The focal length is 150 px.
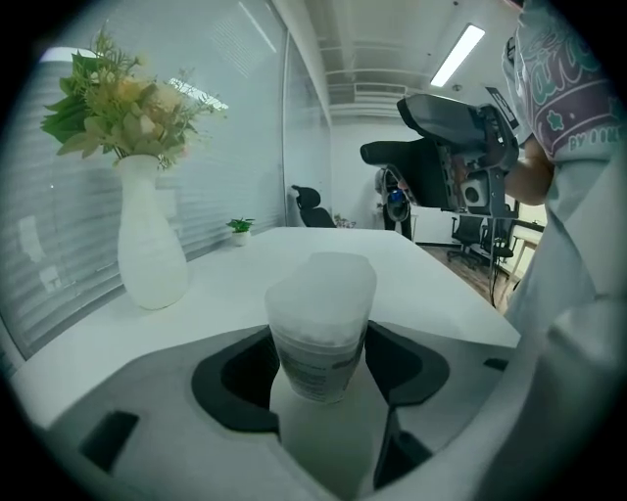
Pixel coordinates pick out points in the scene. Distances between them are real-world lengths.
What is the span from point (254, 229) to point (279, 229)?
0.391 feet

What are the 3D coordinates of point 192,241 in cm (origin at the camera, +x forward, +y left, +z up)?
(32.5, 33.9, 2.9)

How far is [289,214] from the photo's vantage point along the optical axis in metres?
0.918

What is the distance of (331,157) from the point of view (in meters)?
2.638

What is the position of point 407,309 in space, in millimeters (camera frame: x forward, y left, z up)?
(155, -105, -69)

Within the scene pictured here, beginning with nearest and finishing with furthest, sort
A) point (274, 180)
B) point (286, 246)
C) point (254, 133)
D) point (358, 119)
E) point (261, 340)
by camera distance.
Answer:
1. point (261, 340)
2. point (286, 246)
3. point (254, 133)
4. point (274, 180)
5. point (358, 119)

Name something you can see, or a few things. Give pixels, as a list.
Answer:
- cotton swab container (320, 328)

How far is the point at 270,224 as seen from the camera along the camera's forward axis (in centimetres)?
73.2

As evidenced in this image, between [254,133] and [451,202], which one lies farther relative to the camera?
[254,133]

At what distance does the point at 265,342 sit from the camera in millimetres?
63

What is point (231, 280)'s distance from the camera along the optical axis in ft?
0.743

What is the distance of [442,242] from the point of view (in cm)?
268.8

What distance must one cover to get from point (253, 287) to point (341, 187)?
116.43 inches

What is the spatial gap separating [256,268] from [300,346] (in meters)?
0.242

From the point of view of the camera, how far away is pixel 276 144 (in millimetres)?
690

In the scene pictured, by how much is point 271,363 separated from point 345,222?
279.4 cm

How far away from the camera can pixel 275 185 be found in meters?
0.742

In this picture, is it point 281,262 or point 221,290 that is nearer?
point 221,290
